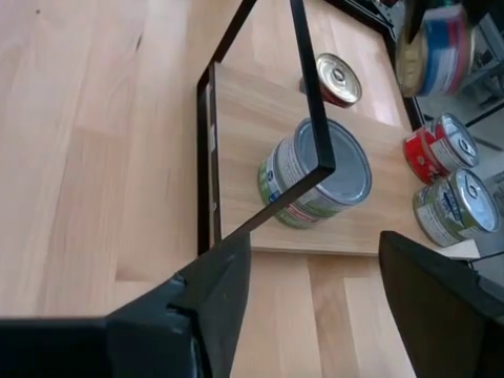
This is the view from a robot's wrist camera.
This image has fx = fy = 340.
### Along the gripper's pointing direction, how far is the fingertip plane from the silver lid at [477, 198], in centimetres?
Around 29.5 centimeters

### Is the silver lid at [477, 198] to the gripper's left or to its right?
Right

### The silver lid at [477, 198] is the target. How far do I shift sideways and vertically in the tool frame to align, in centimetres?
Right 22.6 centimeters; down 10.6 centimeters

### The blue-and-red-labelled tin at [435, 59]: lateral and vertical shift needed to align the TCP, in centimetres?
Right 12.4 centimeters; up 5.6 centimeters

